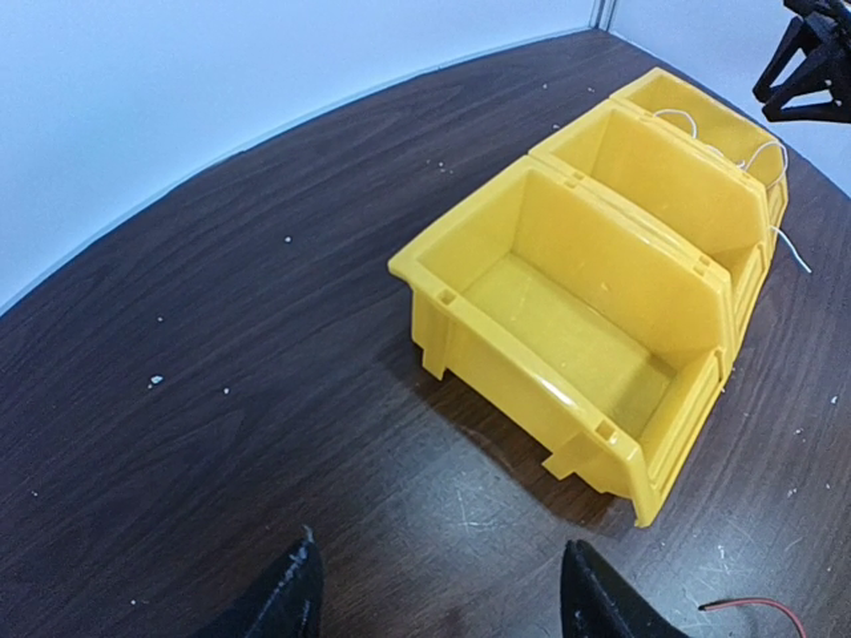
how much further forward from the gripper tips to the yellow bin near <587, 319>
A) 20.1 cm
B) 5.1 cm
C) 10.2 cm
A) 20.1 cm

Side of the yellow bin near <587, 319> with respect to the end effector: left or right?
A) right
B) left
A) right

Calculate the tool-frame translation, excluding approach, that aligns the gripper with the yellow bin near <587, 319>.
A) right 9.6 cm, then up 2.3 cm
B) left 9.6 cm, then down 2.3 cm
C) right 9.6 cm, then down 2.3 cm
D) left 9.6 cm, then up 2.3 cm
C) right 9.6 cm, then down 2.3 cm

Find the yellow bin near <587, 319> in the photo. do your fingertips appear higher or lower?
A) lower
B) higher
A) lower

